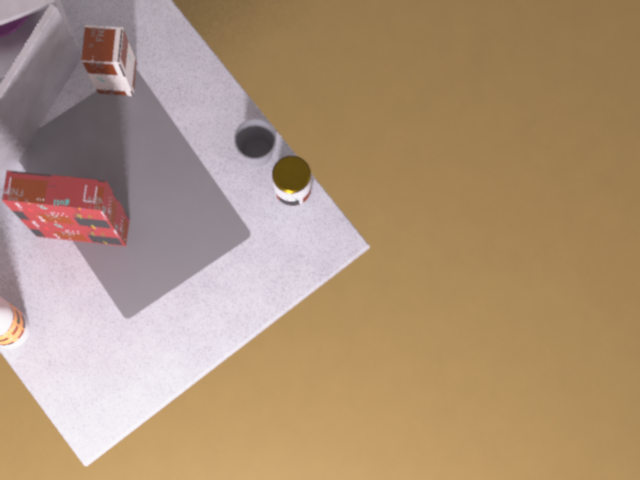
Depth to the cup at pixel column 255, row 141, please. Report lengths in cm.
284 centimetres.
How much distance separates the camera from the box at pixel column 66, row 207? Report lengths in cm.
251 centimetres.
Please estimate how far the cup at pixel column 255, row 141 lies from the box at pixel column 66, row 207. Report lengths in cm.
48 centimetres.
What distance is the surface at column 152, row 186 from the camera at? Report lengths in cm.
283 centimetres.
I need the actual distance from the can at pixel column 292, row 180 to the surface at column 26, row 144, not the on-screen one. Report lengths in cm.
54 centimetres.
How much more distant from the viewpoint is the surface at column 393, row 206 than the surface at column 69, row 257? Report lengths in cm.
76 centimetres.
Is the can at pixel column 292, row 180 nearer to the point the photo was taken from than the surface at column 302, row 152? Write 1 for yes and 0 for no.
1
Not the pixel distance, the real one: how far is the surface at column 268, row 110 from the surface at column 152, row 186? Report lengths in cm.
83 centimetres.
